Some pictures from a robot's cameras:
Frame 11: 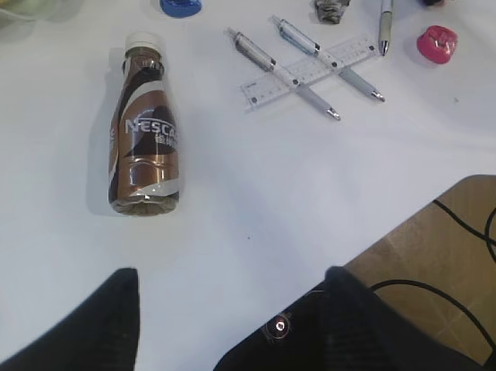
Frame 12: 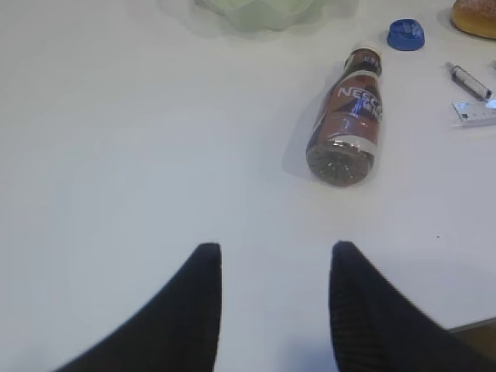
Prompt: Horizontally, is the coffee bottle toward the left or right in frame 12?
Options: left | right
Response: right

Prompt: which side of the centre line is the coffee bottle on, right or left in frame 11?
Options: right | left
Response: left

